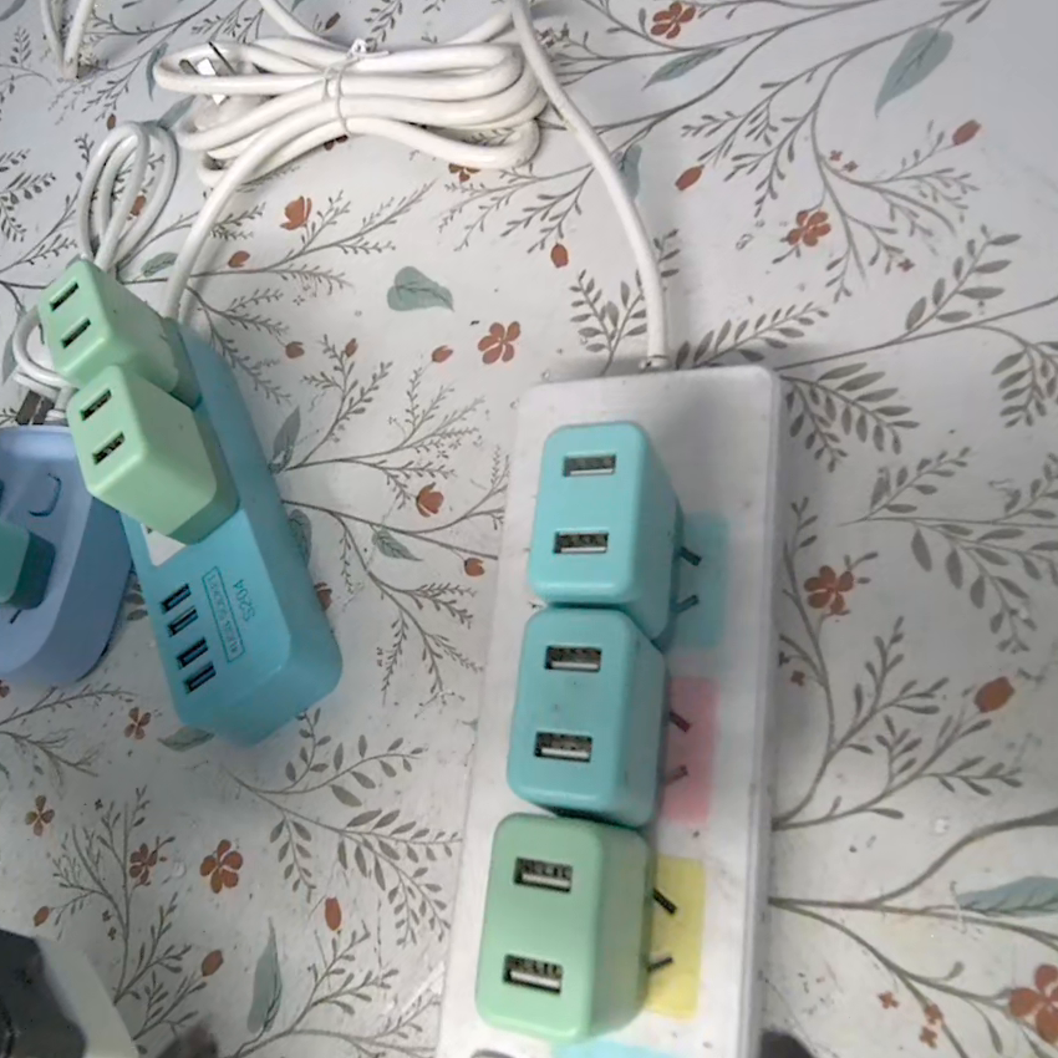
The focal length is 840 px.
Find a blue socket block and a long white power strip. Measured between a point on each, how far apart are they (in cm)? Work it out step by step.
Blue socket block: pixel (257, 661), depth ≈ 27.2 cm
Long white power strip: pixel (738, 674), depth ≈ 21.3 cm
Difference across the image ≈ 13.8 cm
Depth difference = 27.2 − 21.3 = 5.9 cm
Distance = √(difference across the image² + depth difference²) = √(13.8² + 5.9²) = 15.0 cm
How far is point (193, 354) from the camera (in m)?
0.328
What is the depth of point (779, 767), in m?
0.232
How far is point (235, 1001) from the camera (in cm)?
27.7
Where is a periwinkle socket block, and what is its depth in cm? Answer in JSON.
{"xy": [20, 642], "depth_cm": 31.9}
